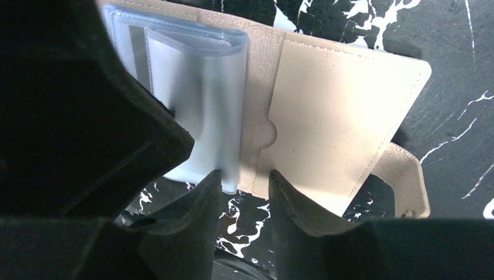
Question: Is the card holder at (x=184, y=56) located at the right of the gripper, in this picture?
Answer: no

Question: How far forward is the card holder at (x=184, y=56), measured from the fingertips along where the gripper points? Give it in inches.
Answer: roughly 1.0 inches

